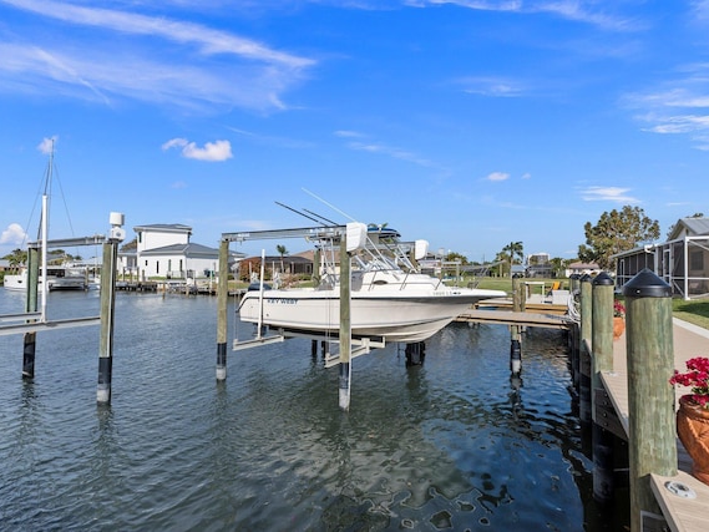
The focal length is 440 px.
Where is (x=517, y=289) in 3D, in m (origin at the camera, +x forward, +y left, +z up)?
(17.63, -6.62, -0.97)

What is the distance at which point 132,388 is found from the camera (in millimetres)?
12768

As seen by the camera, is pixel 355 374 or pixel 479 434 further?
pixel 355 374

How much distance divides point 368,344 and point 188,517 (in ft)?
22.3

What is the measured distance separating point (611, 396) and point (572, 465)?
276 cm

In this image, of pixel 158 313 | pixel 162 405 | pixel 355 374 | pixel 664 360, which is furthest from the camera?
pixel 158 313

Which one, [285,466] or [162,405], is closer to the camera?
[285,466]

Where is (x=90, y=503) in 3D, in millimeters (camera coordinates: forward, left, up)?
(6658, 3883, -3511)

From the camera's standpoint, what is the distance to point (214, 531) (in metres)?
5.91

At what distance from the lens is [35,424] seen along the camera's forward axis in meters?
9.87

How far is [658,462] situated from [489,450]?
5.41 metres

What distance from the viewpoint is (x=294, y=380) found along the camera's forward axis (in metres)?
14.0

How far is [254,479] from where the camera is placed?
7.37 meters

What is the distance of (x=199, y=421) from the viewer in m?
10.1

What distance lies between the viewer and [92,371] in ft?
47.8

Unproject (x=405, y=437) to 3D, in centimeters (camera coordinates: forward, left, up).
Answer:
(927, -108, -363)

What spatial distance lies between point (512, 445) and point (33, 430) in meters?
9.95

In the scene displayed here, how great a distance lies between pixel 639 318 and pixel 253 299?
12310 millimetres

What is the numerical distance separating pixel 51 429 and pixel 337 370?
8021mm

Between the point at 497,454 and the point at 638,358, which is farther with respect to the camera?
the point at 497,454

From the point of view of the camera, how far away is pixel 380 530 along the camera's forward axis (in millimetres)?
5949

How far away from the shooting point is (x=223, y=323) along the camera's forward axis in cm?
1291

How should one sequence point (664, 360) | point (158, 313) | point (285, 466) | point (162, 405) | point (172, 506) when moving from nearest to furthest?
point (664, 360) < point (172, 506) < point (285, 466) < point (162, 405) < point (158, 313)
